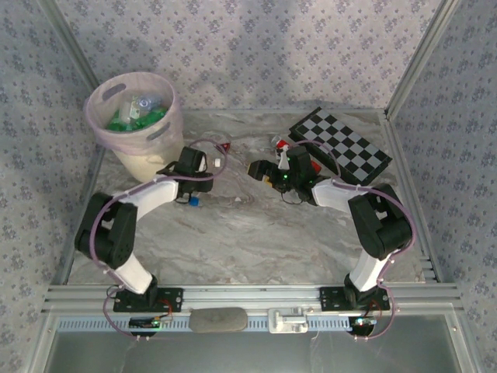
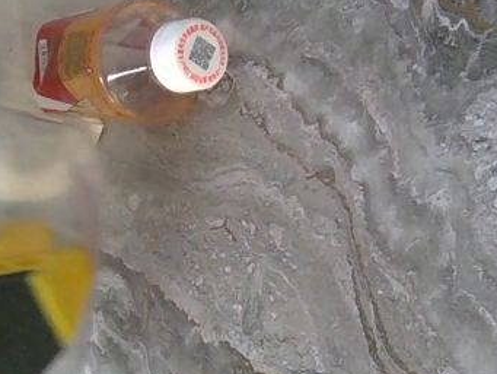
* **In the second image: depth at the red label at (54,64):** 11.6in.
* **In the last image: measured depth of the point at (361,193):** 8.0in.
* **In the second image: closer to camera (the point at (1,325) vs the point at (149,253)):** The point at (1,325).
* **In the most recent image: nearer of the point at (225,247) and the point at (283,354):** The point at (283,354).
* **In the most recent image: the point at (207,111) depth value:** 11.1in.
